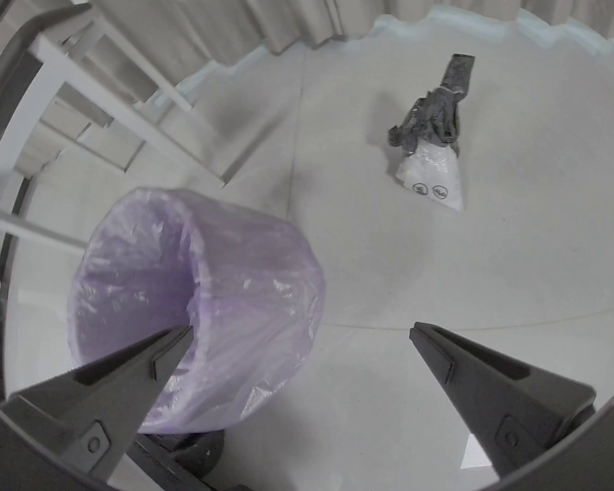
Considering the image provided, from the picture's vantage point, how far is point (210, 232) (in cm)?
17.2

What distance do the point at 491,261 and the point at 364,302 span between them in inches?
7.71

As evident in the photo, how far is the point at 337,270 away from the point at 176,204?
255mm

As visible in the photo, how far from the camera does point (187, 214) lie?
0.173 meters

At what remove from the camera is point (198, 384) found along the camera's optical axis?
141 millimetres

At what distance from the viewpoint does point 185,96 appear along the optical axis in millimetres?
652

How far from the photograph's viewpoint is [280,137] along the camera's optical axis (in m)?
0.467

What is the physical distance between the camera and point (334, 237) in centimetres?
38.2

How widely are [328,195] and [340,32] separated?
1.468 feet

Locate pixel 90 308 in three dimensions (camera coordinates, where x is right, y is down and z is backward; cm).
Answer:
(-25.1, 8.4, -21.2)

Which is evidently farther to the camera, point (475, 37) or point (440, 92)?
point (475, 37)

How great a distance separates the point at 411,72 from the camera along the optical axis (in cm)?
40.2

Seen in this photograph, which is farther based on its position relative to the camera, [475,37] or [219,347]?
[475,37]

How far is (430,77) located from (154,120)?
881 mm

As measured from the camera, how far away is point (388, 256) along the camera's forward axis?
0.346 m

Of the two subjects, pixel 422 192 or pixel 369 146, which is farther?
pixel 369 146

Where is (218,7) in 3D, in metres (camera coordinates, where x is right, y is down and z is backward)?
(-0.240, -0.639, -0.421)

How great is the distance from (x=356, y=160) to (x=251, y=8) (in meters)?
0.483

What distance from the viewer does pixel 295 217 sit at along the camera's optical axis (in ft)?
1.351

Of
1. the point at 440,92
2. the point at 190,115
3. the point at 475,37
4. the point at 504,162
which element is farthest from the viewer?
the point at 190,115

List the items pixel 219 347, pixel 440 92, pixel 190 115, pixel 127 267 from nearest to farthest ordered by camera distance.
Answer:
pixel 219 347 < pixel 440 92 < pixel 127 267 < pixel 190 115

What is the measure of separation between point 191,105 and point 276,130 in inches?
15.04

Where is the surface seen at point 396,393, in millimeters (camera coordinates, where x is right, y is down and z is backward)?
(125, 209, -297)
